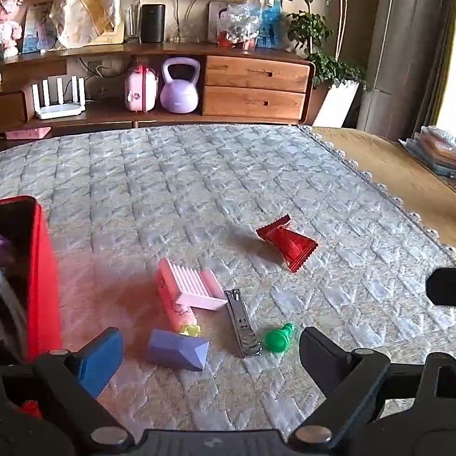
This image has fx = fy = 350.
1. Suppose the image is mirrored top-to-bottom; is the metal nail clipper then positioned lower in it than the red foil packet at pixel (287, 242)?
no
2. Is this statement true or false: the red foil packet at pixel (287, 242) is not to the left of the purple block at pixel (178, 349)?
true
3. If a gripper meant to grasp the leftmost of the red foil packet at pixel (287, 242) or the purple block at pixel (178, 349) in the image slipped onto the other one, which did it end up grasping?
the red foil packet
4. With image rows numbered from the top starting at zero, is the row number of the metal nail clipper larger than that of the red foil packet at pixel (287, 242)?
yes
